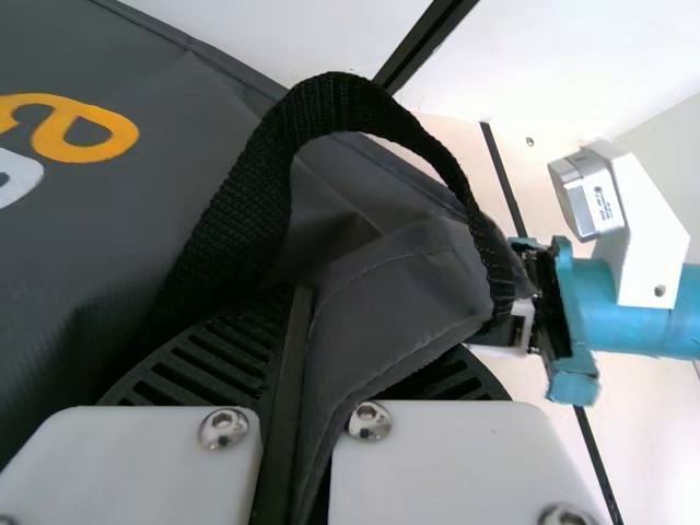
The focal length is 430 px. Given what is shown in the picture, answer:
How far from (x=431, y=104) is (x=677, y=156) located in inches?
16.71

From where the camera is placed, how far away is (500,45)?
0.432m

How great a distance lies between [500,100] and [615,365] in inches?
14.12

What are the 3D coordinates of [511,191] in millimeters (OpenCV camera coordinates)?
(205, -81, 540)

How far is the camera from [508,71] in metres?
0.476

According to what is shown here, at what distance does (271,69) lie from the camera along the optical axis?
1.288 feet

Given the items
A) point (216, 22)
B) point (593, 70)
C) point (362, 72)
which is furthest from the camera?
point (593, 70)

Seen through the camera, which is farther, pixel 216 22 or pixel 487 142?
pixel 487 142

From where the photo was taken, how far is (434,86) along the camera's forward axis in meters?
0.472

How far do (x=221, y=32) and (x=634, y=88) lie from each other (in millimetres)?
541

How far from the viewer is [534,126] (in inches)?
23.91

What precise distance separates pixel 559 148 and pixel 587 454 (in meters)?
0.420

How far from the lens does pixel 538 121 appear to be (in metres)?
0.601

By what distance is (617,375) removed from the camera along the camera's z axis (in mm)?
520

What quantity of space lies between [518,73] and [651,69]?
0.197m

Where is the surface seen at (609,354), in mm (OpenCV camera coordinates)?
(323, 123, 525)

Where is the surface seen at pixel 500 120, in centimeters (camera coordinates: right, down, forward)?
(20.3, -18.2, 57.3)

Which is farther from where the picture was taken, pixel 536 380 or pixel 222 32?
pixel 536 380

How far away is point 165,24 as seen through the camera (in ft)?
1.003

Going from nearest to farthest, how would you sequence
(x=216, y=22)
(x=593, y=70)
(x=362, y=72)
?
(x=216, y=22)
(x=362, y=72)
(x=593, y=70)

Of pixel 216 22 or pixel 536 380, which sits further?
pixel 536 380

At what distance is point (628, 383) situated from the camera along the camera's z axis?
1.717 ft

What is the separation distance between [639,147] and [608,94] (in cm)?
17.1
